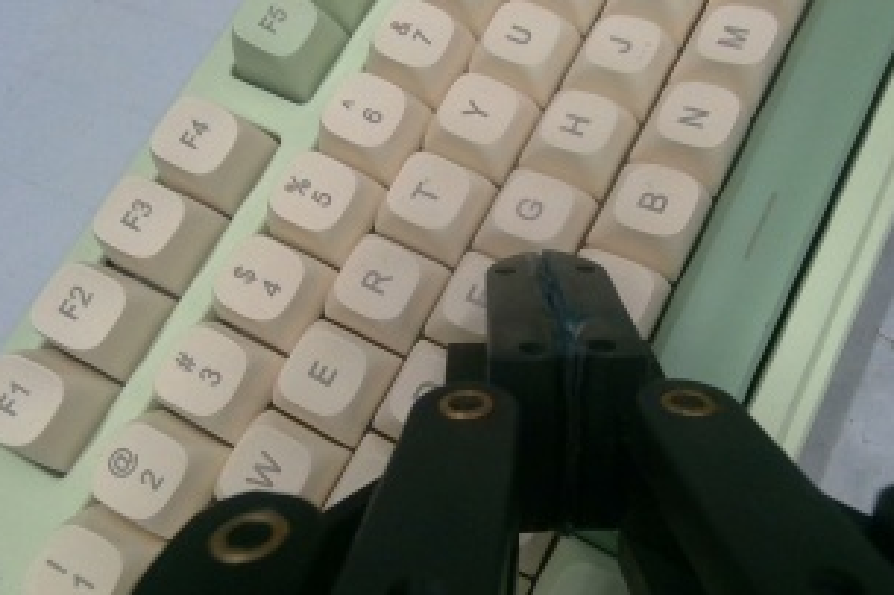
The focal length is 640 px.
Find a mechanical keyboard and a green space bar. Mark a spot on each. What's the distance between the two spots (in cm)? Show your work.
Mechanical keyboard: at (370, 218), depth ~ 11.9 cm
Green space bar: at (778, 189), depth ~ 10.9 cm
Offset in the image plane ~ 7.2 cm
Depth offset = 11.9 - 10.9 = 1.0 cm
Distance = sqrt(offset in the image plane**2 + depth offset**2) = sqrt(7.2**2 + 1.0**2) = 7.3 cm
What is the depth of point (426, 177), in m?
0.117
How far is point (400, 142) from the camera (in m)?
0.120
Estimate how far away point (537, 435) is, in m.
0.082
